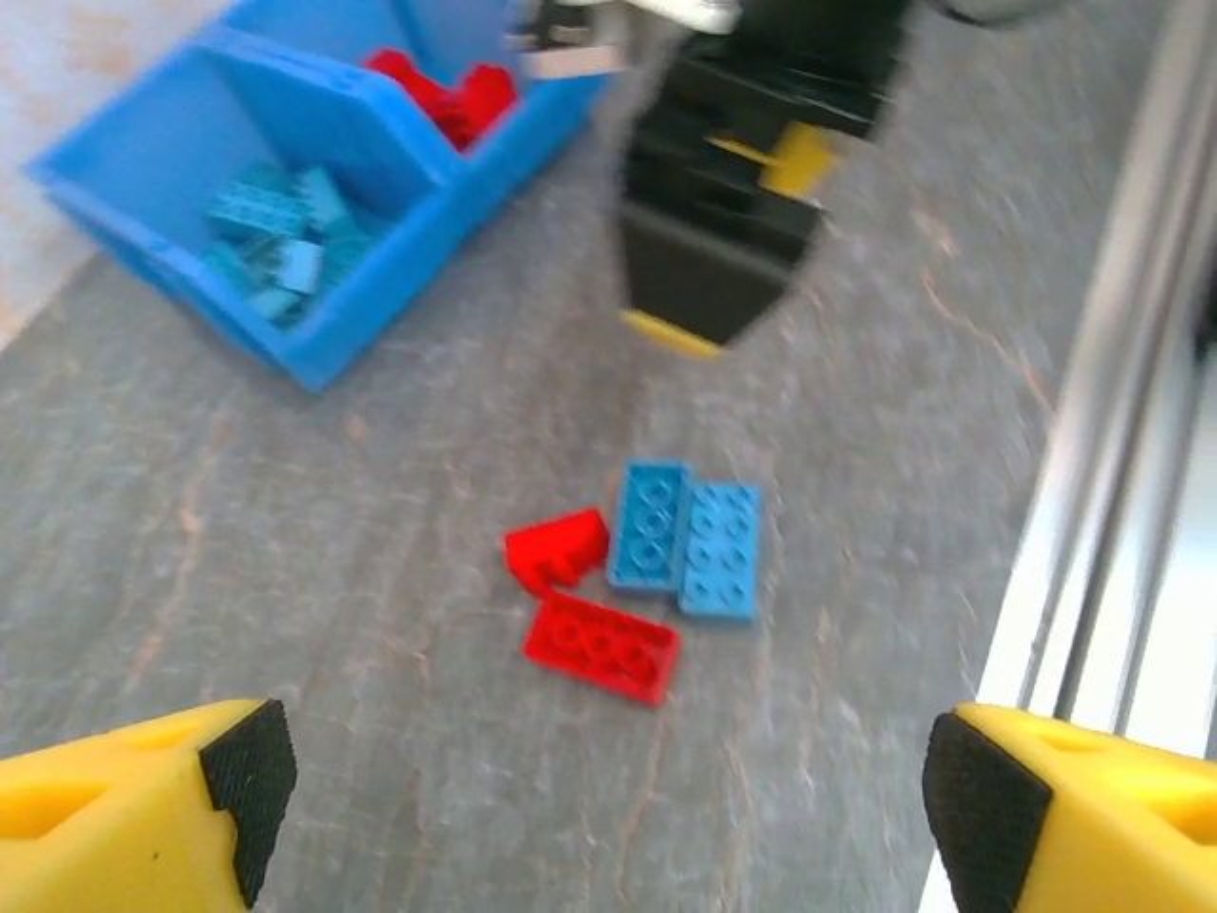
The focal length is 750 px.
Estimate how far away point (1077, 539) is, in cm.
33.0
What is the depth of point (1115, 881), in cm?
6.2
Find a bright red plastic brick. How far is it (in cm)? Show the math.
Position in the image: (618, 651)
Edge pixels: (534, 624), (672, 670)
Size in the image = √((672 − 534)² + (670 − 624)²) = 145 px
Actual size ≈ 6.6 cm
Distance = focal length × actual size / size in the image = 750 × 6.6 / 145 = 34.1 cm
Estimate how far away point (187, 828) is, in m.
0.070
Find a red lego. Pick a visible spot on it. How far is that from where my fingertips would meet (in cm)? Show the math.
Where the fingertips would meet: at (608, 735), depth ≈ 9.4 cm
Red lego: at (552, 552), depth ≈ 34.6 cm
Forward = object depth − fingertip depth = 34.6 − 9.4 = 25.2 cm
Right of the fingertips ≈ -2.3 cm
Down from the fingertips ≈ 0.9 cm
Total distance = √(forward² + right² + down²) = √(25.2² + (-2.3)² + 0.9²) = 25.3 cm
